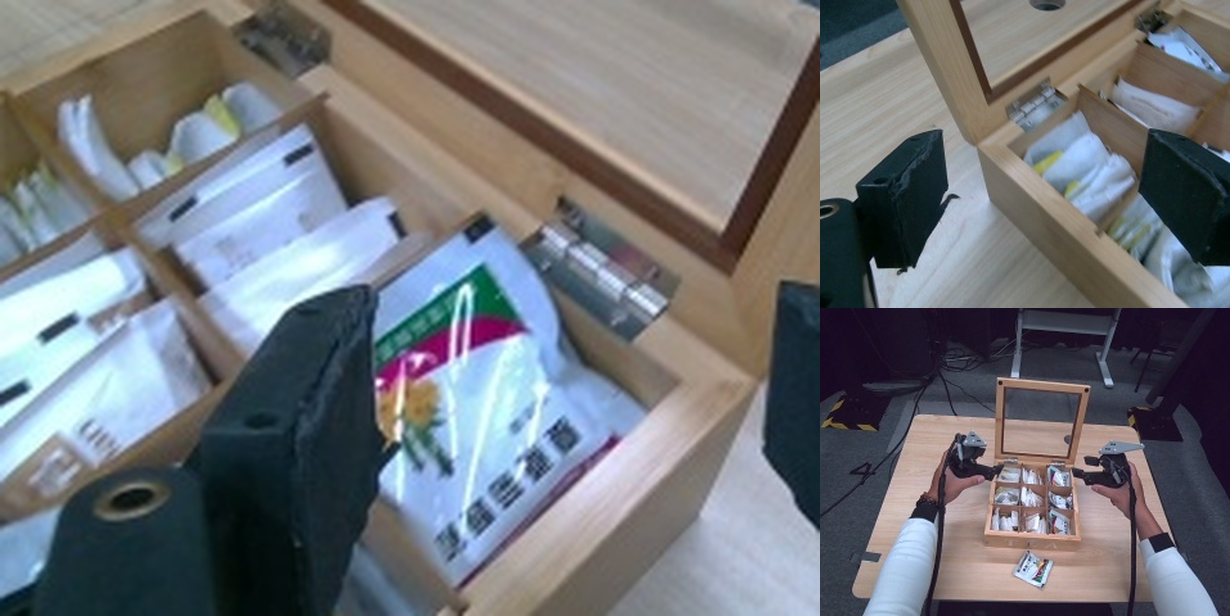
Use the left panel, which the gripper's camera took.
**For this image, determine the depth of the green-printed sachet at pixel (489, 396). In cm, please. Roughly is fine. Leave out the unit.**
19

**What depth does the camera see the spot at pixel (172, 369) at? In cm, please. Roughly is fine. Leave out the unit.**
22

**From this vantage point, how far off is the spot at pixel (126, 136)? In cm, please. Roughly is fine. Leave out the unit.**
28

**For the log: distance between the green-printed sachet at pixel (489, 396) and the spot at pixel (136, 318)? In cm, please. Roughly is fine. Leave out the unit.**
9

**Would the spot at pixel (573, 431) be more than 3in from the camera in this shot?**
yes

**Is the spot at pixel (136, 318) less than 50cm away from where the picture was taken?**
yes

